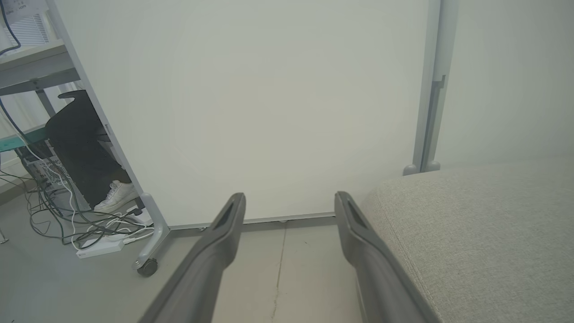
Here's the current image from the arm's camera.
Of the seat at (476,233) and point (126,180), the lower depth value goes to the seat at (476,233).
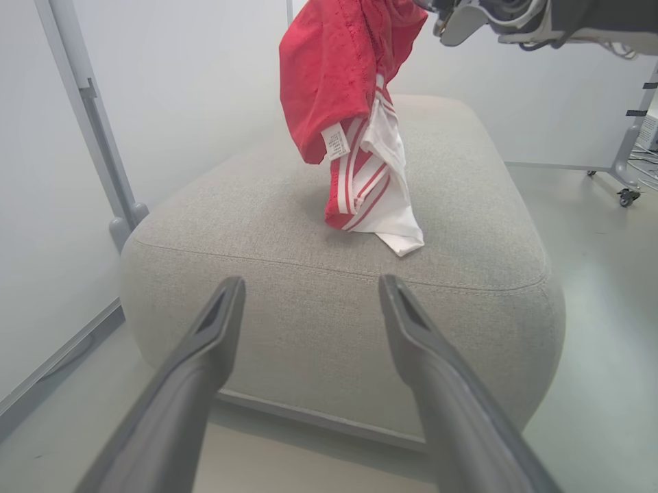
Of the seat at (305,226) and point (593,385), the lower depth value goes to the seat at (305,226).
